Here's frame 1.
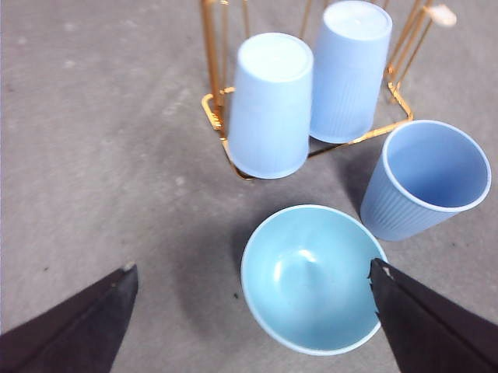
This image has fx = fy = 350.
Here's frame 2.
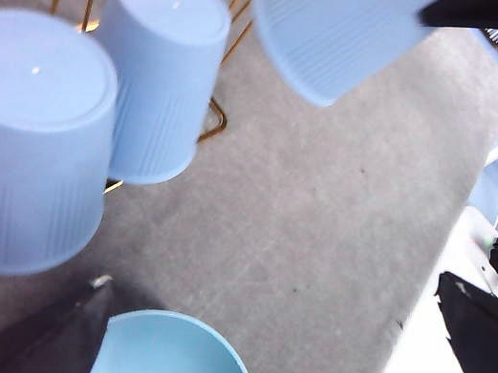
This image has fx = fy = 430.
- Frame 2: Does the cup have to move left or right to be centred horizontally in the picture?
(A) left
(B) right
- B
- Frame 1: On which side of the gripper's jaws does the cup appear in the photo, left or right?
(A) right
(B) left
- A
